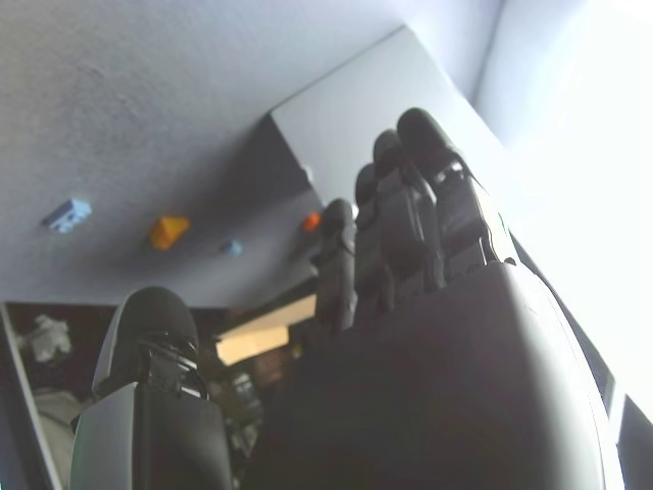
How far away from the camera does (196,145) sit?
0.29m

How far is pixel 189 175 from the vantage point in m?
0.33

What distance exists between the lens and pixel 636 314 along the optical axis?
1.546 ft

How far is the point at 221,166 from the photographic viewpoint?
0.34 meters

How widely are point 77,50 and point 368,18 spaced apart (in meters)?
0.20

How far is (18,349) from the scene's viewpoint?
54.9cm

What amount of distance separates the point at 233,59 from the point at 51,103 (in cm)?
11.7

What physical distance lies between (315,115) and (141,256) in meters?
0.28

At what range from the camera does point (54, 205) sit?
0.27 m

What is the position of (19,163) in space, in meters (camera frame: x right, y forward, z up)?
(-0.227, 0.226, 0.067)

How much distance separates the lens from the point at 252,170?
1.210 feet

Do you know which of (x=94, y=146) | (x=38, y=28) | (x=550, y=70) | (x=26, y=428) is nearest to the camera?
(x=38, y=28)

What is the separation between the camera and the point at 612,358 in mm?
550

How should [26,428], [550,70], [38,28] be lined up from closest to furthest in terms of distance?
[38,28]
[550,70]
[26,428]

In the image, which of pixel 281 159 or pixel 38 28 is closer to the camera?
pixel 38 28

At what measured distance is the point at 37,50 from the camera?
0.569ft

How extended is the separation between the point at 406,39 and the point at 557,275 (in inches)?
18.49

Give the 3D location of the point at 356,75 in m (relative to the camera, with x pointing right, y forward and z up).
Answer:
(0.007, 0.292, 0.161)

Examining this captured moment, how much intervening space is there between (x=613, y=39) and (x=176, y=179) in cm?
39.9

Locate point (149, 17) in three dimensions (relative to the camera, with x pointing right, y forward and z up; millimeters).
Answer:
(-114, 189, 139)

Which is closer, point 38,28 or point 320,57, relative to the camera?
point 38,28

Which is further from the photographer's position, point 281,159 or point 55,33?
point 281,159

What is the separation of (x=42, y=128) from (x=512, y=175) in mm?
326
